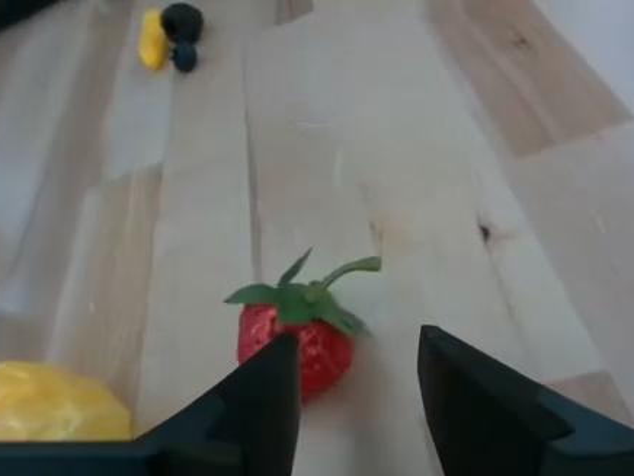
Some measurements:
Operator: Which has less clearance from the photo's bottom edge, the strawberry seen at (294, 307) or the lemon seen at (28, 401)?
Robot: The lemon
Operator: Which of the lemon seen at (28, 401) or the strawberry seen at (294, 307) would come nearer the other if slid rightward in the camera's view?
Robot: The lemon
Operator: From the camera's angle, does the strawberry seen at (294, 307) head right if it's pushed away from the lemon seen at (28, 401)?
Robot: Yes
